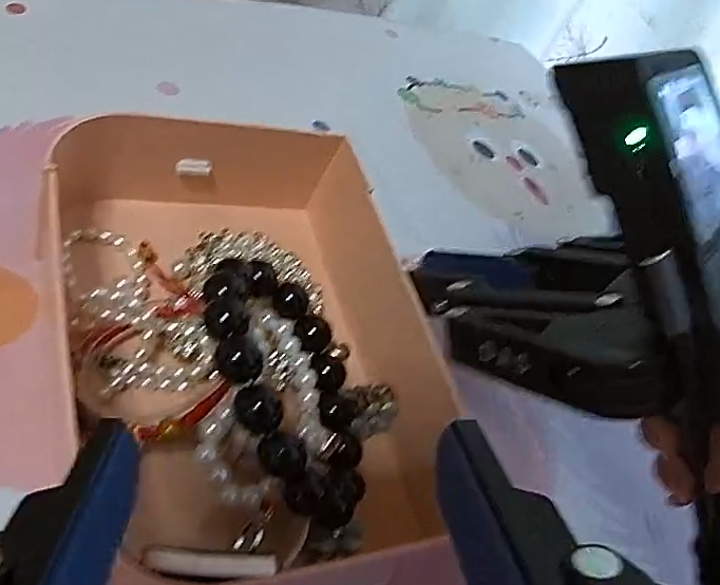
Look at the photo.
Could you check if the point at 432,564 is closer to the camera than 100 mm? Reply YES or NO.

NO

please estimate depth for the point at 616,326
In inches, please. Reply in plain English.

The point at 616,326 sits 7.4 in from the camera.

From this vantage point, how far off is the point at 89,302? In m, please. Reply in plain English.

Looking through the camera, the point at 89,302 is about 0.223 m away.

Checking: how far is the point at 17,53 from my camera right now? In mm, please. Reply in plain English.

The z-distance from the camera to the point at 17,53 is 297 mm.

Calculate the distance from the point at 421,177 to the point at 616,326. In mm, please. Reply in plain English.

Taking depth into account, the point at 421,177 and the point at 616,326 are 212 mm apart.

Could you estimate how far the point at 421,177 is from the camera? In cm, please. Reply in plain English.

The z-distance from the camera to the point at 421,177 is 38.2 cm.

